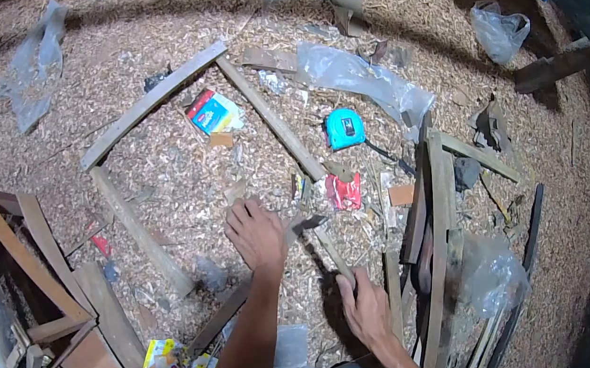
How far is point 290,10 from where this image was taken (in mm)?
551

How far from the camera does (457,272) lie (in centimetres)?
49.8

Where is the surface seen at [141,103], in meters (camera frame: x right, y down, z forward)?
(-0.280, -0.156, 0.471)

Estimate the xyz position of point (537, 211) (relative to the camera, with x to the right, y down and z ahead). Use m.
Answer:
(0.721, 0.056, 0.639)

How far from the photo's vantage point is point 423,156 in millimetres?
582

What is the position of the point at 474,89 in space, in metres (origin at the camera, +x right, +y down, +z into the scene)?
(0.476, -0.266, 0.645)

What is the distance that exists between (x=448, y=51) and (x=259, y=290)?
720 mm

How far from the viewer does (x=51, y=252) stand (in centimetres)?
39.4

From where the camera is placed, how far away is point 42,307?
0.320 m

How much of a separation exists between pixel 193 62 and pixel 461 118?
62.1 cm

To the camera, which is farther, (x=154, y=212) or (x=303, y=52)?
(x=303, y=52)

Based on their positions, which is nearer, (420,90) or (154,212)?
(154,212)

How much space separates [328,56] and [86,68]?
1.728 feet

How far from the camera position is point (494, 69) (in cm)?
64.4

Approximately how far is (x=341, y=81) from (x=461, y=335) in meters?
0.662

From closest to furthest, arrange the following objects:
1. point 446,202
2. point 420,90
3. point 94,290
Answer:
point 94,290
point 446,202
point 420,90

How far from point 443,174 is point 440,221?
3.66 inches

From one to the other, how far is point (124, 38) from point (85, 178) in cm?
32.0

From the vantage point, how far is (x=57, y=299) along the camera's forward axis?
335mm

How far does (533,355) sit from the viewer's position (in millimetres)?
626

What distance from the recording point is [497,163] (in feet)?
2.043

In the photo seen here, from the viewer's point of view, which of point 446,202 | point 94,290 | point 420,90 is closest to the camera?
point 94,290
